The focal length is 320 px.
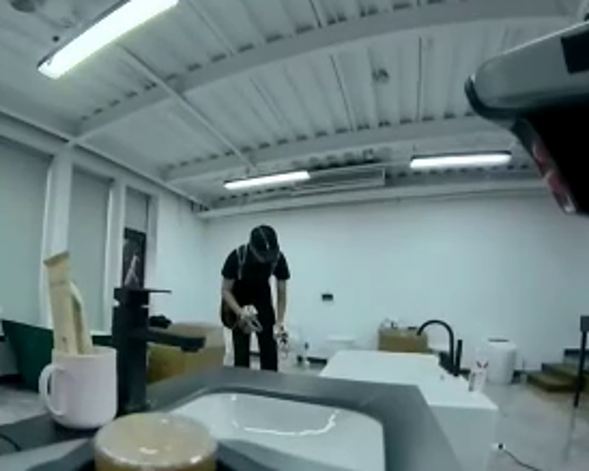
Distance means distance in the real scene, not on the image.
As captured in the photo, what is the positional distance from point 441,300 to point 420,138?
89.96 inches

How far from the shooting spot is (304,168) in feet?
15.638

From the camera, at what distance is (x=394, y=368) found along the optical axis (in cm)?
198.0

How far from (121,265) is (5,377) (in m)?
2.111

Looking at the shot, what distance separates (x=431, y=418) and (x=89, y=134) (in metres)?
3.551

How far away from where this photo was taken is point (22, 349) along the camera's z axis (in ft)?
6.061

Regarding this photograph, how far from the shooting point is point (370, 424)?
47.1cm

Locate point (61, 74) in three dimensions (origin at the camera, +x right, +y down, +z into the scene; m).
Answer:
(-1.495, -1.235, 1.799)

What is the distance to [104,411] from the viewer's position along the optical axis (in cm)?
30.2

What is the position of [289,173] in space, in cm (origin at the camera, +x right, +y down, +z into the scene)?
(-5.0, -78.9, 430.5)

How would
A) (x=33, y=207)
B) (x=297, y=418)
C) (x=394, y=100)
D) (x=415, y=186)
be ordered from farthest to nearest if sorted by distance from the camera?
(x=415, y=186) > (x=394, y=100) > (x=33, y=207) > (x=297, y=418)

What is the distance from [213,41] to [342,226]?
11.348 ft

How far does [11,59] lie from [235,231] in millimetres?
3812

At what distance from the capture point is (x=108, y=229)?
3.664m

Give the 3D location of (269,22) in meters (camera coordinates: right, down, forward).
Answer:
(-0.069, -1.525, 2.255)

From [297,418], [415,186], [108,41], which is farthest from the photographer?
[415,186]

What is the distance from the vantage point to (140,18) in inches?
62.32

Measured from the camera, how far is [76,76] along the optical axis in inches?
89.87

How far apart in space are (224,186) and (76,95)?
7.540 feet

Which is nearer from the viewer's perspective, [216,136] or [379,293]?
[216,136]

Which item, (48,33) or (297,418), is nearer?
(297,418)

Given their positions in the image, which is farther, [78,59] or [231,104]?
[231,104]

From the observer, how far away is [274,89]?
10.090ft
